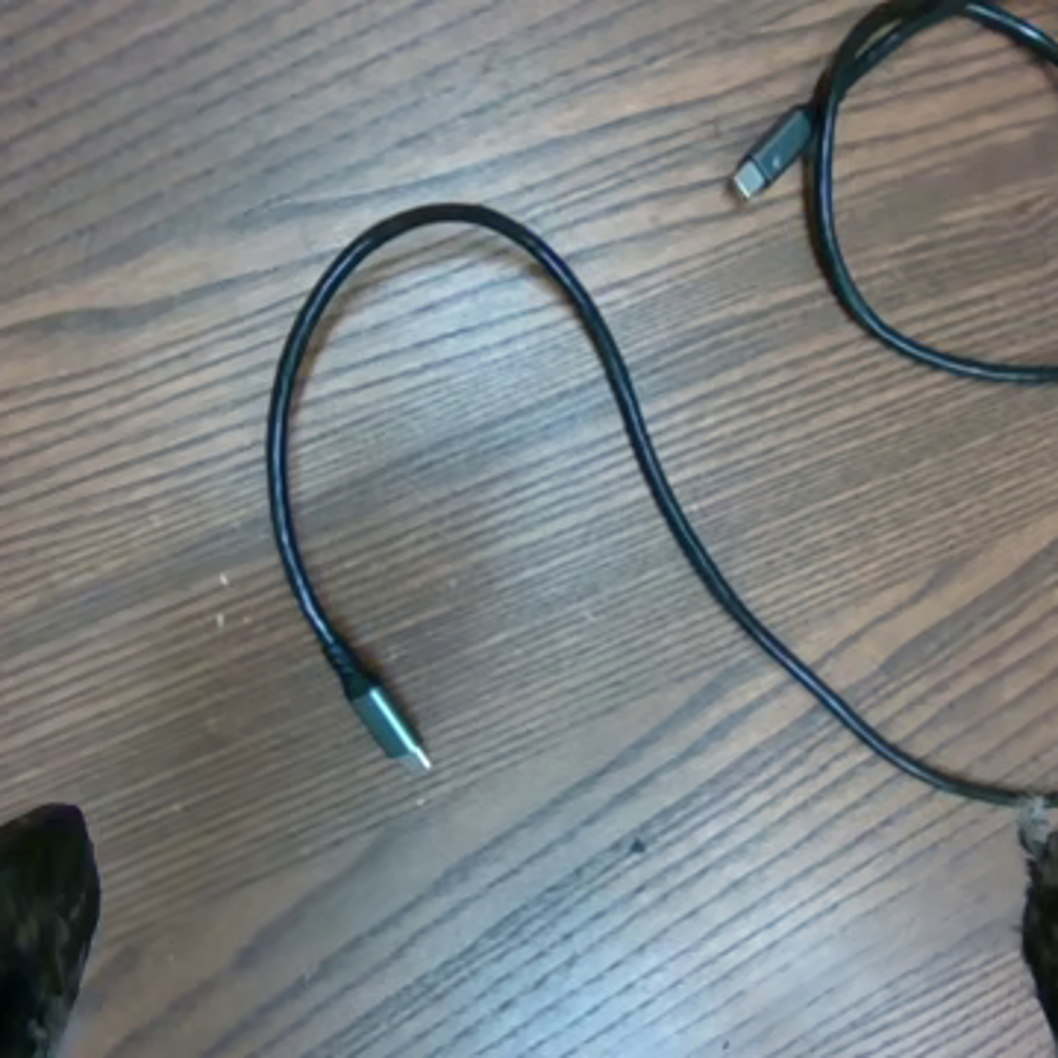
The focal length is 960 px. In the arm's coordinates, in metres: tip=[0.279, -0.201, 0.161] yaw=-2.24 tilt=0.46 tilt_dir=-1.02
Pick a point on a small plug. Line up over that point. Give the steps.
Small plug: pixel (780, 148)
Spot straight below the gripper: (467, 636)
Offset right in the image: about 0.085 m
Offset up in the image: about 0.136 m
Image right, in the arm's axes = (cos(yaw), sin(yaw)) = (cos(-2.24), sin(-2.24)) = (-0.620, -0.784)
Image up, in the arm's axes = (-sin(yaw), cos(yaw)) = (0.784, -0.620)
Move = offset right * image right + offset up * image up = 0.085 * (-0.620, -0.784) + 0.136 * (0.784, -0.620) = (0.054, -0.151) m
Goal = tip + move = (0.279, -0.201) + (0.054, -0.151) = (0.333, -0.352) m
Length of the move = sqrt(0.054^2 + (-0.151)^2) = 0.160 m
Lined up before the move (within 0.02 m)? 0.160 >= 0.02, so no
